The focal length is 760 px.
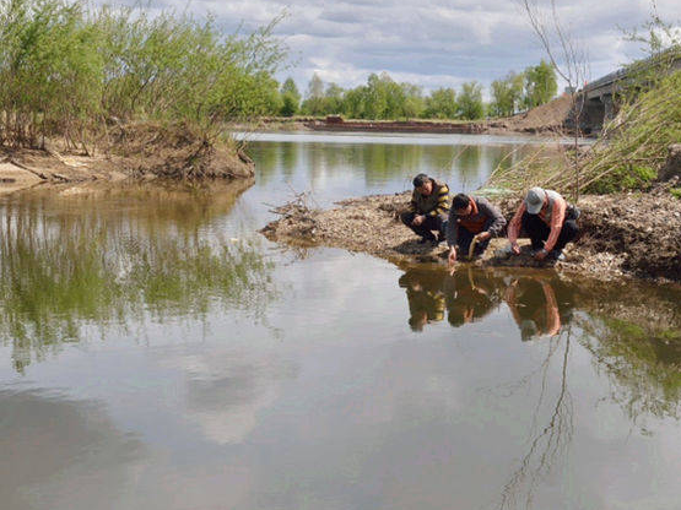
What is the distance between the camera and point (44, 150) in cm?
2311

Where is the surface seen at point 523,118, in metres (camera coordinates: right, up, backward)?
(3.30, 2.47, -13.78)

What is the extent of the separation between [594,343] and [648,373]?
84 cm

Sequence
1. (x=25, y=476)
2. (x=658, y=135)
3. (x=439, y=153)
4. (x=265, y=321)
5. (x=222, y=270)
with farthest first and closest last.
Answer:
1. (x=439, y=153)
2. (x=658, y=135)
3. (x=222, y=270)
4. (x=265, y=321)
5. (x=25, y=476)

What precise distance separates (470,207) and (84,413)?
6.65 metres

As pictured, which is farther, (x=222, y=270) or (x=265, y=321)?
(x=222, y=270)

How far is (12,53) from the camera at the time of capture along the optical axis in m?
21.9

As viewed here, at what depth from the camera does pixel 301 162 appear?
106 ft

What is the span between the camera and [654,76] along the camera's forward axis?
16.3m

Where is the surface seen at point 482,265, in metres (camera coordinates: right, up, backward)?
(2.03, -0.15, -10.87)

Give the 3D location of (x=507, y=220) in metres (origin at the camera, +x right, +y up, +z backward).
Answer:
(2.71, 0.57, -12.40)

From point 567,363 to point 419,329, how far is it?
5.08 ft

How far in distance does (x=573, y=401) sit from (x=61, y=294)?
18.6 feet

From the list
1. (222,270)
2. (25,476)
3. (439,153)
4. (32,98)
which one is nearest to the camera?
(25,476)

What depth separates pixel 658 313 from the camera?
336 inches

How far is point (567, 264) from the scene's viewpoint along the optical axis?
1068 centimetres

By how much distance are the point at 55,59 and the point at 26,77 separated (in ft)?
3.38

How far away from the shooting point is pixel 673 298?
920 cm

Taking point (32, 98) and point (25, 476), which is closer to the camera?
point (25, 476)

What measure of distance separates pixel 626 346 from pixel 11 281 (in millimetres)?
6989

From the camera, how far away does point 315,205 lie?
16.9 metres

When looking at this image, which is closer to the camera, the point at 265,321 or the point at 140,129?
the point at 265,321

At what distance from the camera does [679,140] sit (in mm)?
13823
